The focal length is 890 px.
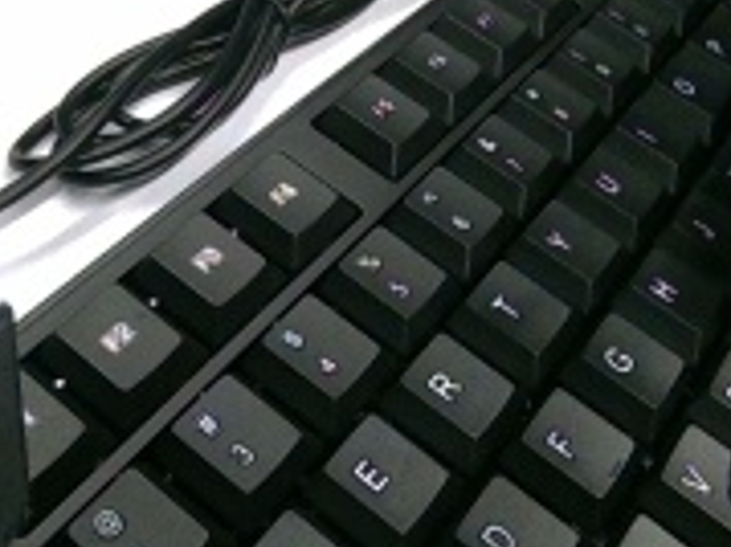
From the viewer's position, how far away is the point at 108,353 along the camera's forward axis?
0.12 meters

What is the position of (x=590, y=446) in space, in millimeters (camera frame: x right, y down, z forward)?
(33, 26, 133)

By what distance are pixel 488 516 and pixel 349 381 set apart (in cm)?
2.7

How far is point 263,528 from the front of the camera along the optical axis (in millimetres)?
118

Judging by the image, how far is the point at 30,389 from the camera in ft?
0.39

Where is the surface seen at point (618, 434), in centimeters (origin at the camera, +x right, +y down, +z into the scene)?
(3.8, 2.4, 13.5)

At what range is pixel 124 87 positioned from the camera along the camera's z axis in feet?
0.56

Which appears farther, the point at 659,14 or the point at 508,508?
the point at 659,14

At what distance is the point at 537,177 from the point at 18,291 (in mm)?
94

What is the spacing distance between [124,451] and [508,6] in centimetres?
12.9

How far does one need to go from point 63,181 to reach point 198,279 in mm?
49

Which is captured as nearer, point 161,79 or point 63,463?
point 63,463

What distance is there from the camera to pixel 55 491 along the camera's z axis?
11.2 cm

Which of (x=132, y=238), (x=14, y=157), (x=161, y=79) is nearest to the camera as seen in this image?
(x=132, y=238)

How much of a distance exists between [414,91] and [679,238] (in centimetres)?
5.6

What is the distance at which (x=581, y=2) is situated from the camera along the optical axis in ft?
0.67

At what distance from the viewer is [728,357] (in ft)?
0.49

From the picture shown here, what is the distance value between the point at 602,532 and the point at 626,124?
8.4 cm

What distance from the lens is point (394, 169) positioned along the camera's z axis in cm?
16.0

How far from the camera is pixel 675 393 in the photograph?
0.15 m

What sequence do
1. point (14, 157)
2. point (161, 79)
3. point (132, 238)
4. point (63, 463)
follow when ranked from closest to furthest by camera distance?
point (63, 463) → point (132, 238) → point (14, 157) → point (161, 79)

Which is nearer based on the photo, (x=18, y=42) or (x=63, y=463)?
(x=63, y=463)

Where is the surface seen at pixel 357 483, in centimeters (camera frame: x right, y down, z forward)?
(-0.1, 2.9, 12.1)
